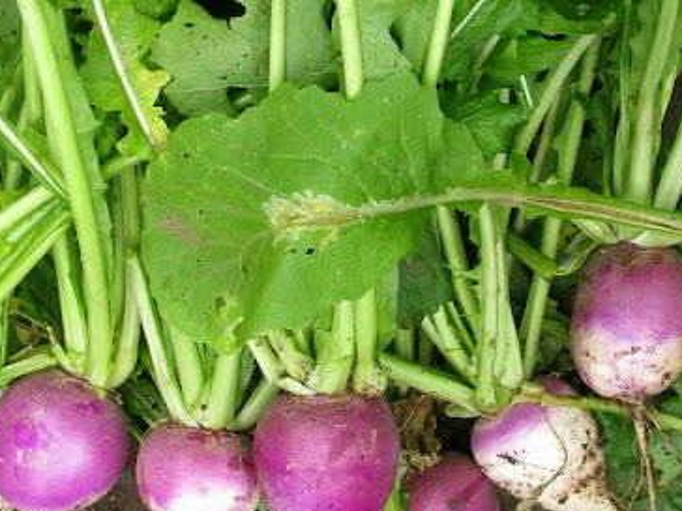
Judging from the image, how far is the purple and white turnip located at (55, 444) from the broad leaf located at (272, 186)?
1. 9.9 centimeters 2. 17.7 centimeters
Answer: 2
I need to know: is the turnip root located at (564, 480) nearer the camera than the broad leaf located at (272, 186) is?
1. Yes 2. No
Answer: 2
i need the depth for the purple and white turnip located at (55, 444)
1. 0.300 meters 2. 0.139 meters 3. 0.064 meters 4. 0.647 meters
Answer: 4
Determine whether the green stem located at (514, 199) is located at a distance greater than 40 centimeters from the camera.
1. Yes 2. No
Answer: 1
